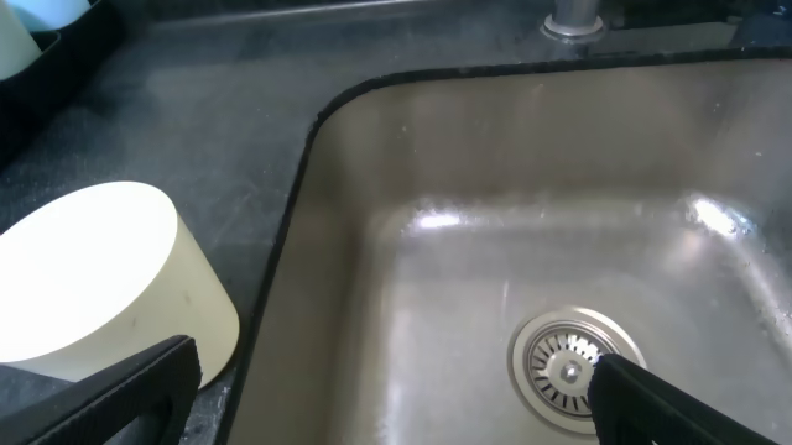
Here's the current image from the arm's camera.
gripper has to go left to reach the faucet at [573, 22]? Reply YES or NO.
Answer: NO
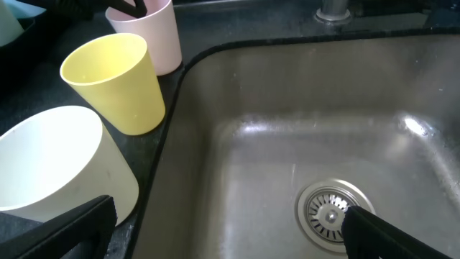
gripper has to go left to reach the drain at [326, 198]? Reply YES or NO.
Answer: NO
